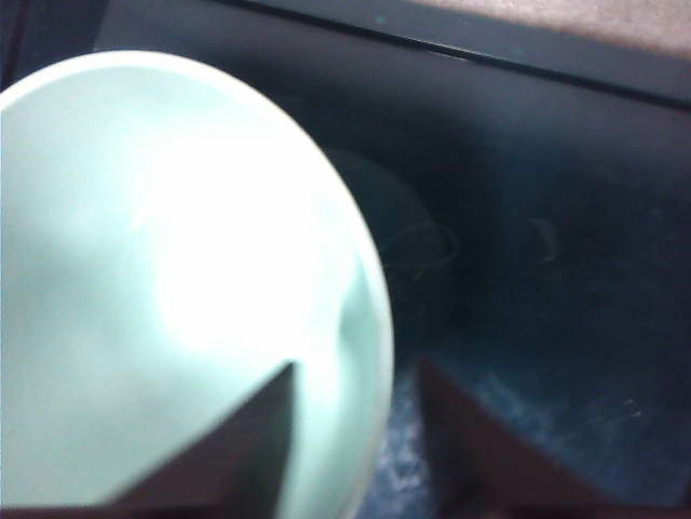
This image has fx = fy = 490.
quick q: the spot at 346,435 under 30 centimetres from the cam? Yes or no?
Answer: yes
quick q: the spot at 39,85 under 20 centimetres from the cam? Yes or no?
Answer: yes
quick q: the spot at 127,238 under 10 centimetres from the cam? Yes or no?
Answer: no
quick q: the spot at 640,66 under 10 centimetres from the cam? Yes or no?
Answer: no
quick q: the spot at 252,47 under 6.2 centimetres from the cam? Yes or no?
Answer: no
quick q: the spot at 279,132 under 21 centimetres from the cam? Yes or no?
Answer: yes
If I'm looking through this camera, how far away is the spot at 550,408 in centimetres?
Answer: about 13.5 centimetres
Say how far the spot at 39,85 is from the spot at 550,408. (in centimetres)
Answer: about 14.8 centimetres
